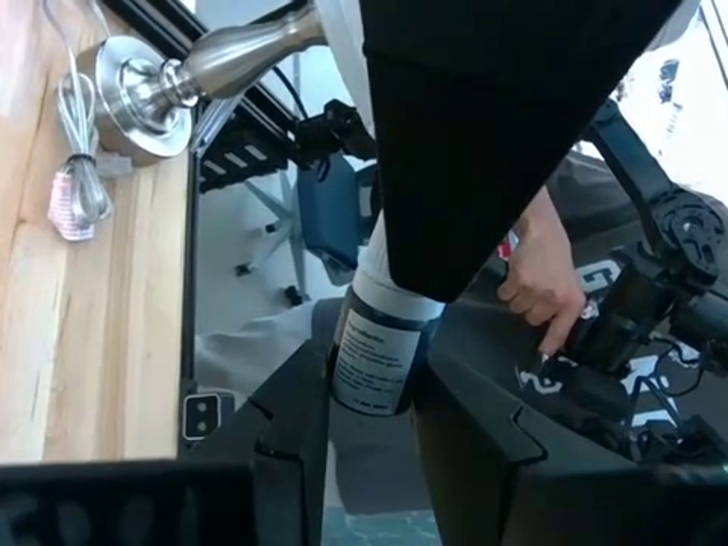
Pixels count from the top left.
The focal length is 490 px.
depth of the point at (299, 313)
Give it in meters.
0.950 m.
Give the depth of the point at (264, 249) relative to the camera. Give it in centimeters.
220.2 cm.
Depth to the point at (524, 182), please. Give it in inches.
2.5 in.
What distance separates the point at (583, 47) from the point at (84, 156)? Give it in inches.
17.7 in.
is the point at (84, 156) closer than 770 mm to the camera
Yes.
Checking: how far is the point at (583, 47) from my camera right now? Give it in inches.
2.0 in.
